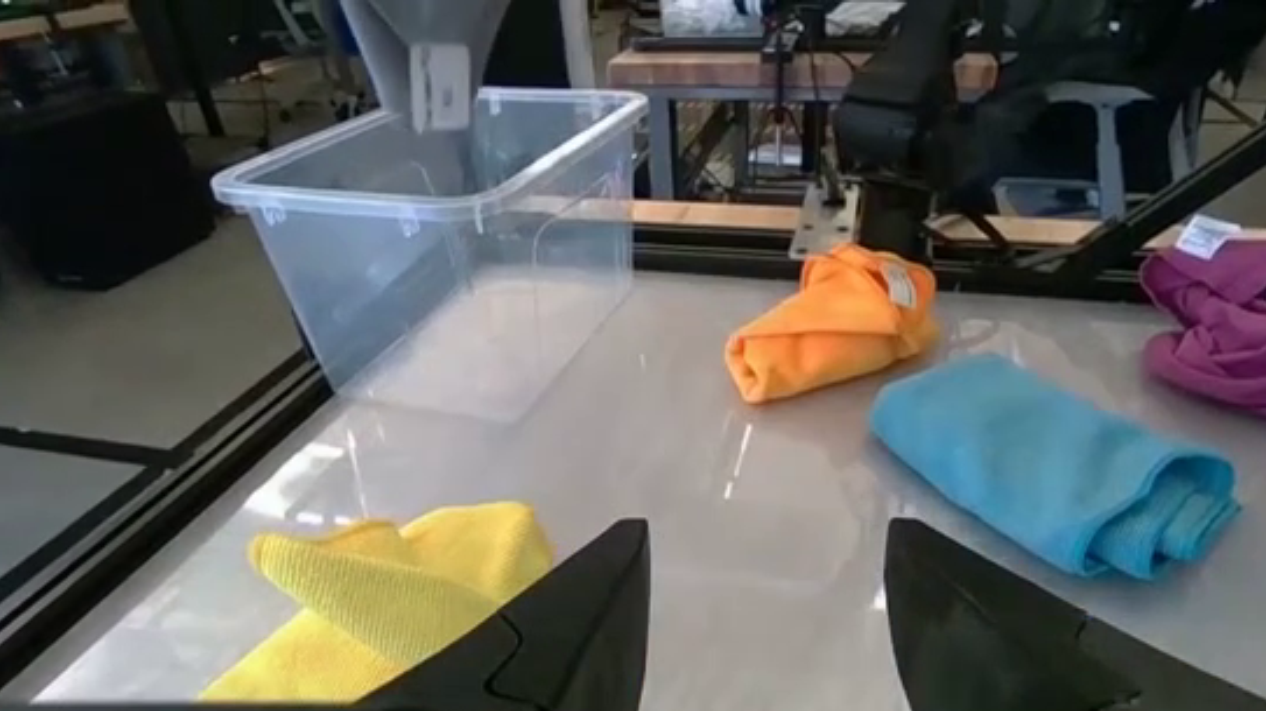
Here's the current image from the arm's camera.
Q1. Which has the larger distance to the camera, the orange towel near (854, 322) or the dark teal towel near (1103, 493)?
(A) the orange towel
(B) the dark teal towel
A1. A

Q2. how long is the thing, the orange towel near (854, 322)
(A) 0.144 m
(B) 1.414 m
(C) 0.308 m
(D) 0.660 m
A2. A

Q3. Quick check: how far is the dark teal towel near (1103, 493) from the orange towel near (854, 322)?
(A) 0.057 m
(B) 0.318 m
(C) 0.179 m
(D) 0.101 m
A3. C

